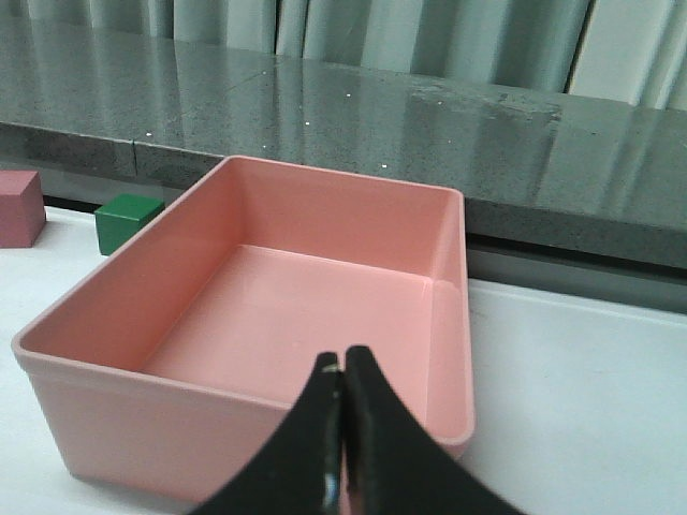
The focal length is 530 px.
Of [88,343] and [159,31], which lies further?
[159,31]

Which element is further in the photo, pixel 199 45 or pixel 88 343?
pixel 199 45

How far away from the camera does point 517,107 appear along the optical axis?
0.935m

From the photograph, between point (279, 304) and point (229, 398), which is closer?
point (229, 398)

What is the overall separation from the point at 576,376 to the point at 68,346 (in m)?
0.393

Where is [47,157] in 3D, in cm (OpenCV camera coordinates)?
(-32.1, -9.7, 58.6)

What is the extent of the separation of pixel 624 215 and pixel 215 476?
45.6 centimetres

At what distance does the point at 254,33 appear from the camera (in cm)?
112.6

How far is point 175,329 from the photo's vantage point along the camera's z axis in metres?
0.442

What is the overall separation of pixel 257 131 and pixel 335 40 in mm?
571

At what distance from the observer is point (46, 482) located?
0.319m

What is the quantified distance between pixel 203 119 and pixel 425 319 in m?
0.376

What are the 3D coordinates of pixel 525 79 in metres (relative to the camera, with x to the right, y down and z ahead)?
(0.391, -0.348, 1.122)

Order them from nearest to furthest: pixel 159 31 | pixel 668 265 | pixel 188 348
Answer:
pixel 188 348
pixel 668 265
pixel 159 31

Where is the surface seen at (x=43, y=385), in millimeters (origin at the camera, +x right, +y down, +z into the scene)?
(-155, 73, 278)

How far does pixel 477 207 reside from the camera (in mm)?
538

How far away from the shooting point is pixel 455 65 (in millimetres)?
1137

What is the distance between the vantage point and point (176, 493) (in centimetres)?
31.1

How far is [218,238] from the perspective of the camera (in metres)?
0.520

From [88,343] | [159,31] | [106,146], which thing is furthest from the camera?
[159,31]

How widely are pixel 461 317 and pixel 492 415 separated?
0.109 metres

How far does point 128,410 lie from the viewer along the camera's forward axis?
27.7 centimetres

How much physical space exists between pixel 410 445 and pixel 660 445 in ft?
1.349
